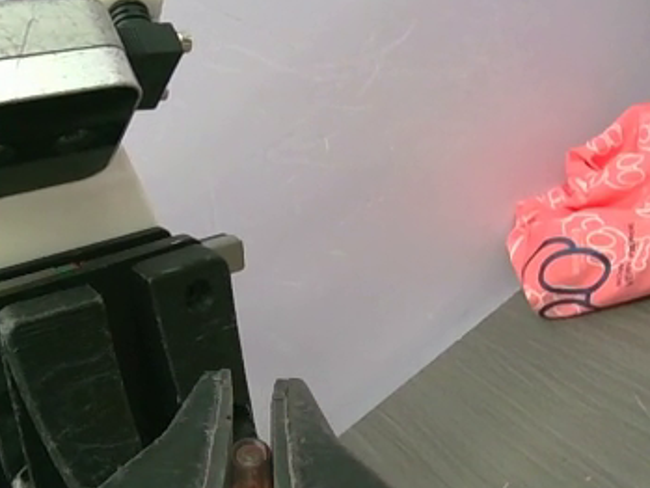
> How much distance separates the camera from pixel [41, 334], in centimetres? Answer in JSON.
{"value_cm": 14.8}
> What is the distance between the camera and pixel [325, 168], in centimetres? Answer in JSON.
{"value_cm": 80.6}
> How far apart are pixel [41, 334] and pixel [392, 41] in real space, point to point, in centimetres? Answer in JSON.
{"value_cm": 70.6}
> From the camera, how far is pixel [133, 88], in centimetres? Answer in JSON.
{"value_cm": 14.7}
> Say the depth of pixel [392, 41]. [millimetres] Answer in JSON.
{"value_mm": 803}
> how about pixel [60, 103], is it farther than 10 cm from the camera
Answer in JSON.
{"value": true}
